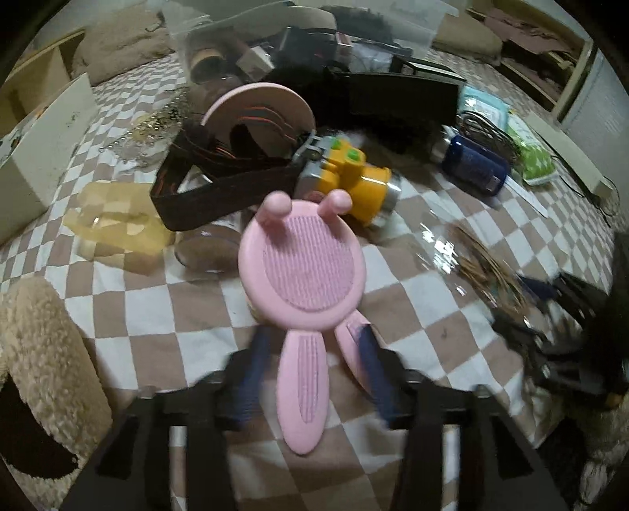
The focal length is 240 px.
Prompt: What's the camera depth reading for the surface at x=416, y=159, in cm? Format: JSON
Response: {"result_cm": 23.4}

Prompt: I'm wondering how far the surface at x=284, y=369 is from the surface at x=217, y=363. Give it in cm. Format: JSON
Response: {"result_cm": 5.5}

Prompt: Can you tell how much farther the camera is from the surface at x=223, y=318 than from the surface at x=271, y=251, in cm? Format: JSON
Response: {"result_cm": 2.8}

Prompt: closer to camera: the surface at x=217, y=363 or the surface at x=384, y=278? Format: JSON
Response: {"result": "surface at x=217, y=363"}

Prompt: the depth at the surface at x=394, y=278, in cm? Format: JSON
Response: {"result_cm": 17.1}

